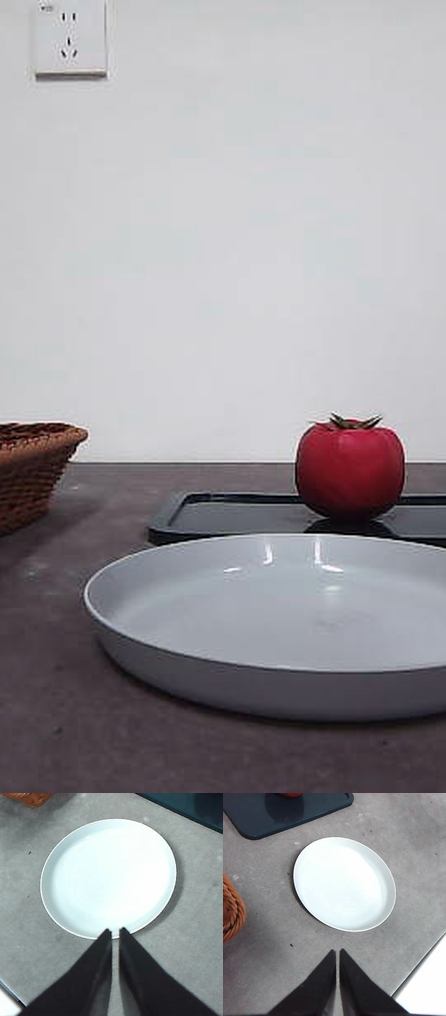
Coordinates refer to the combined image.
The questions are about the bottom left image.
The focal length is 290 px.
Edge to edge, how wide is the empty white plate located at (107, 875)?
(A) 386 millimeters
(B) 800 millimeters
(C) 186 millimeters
C
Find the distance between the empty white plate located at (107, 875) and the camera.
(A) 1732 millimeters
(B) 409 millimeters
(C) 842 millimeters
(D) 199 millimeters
B
